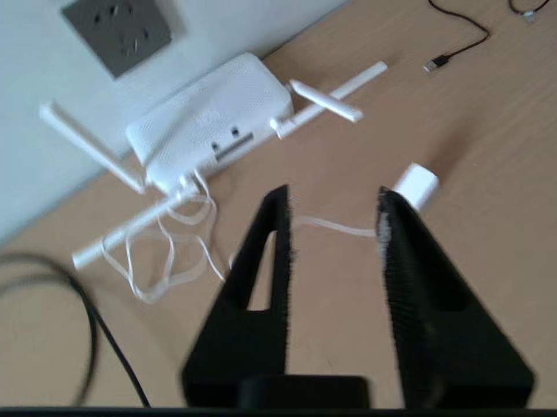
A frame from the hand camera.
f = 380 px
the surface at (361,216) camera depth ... 17 in.
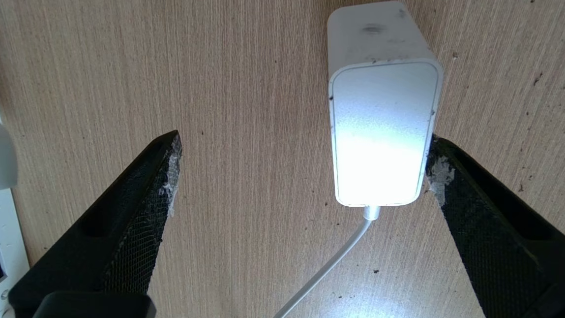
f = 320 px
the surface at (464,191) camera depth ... 4 in.
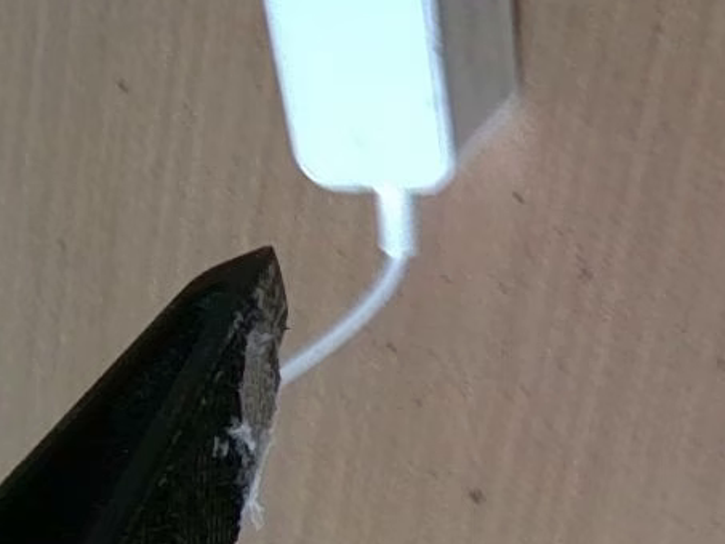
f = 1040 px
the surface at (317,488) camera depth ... 10 in.
